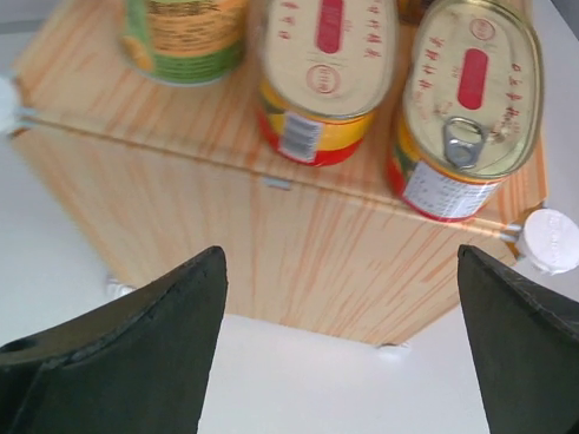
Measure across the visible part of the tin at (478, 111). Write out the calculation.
True span ≈ 6.9 cm
Endpoints: (405, 93), (539, 127)
Apparent span = √((539 − 405)² + (127 − 93)²) = 138 px
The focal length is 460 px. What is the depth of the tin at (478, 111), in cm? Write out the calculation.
Depth = focal length × true span ÷ apparent span = 460 × 6.9 ÷ 138 = 23.0 cm
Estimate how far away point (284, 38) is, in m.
0.234
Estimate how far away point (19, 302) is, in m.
0.468
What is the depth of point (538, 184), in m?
0.267
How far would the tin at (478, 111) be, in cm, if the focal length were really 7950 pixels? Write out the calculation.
Depth = focal length × true span ÷ apparent span = 7950 × 6.9 ÷ 138 = 397.5 cm
